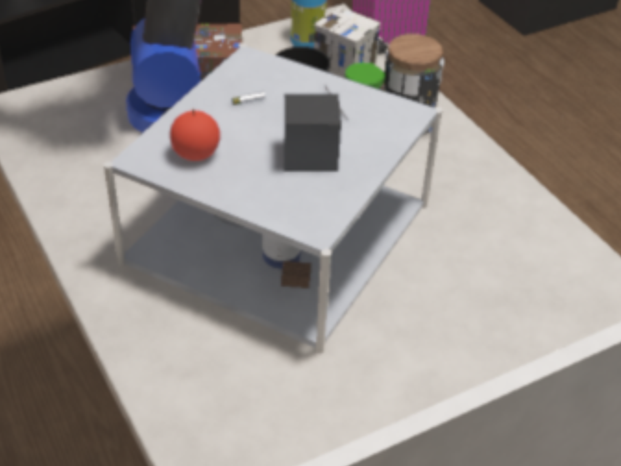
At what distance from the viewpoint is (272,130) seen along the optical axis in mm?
1237

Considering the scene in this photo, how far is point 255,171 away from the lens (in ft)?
3.86

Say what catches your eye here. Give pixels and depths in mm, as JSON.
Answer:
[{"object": "jar", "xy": [414, 69], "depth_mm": 1419}, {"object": "box", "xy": [311, 132], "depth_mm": 1138}, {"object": "bottle", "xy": [307, 6], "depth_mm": 1622}]

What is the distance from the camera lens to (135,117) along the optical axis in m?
1.48

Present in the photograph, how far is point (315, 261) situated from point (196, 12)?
40.3 cm

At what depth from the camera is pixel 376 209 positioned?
1.37m

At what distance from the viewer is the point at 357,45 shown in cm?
150.2

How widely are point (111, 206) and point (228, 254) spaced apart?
16.9 centimetres

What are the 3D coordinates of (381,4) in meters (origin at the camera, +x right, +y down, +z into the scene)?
(0.209, -0.671, 2.907)

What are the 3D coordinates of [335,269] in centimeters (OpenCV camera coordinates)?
(3.2, 4.7, 127.8)

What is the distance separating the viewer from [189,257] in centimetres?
128.4

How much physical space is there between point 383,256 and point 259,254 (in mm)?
163

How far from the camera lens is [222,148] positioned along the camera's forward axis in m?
1.21

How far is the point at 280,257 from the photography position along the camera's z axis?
4.138 ft
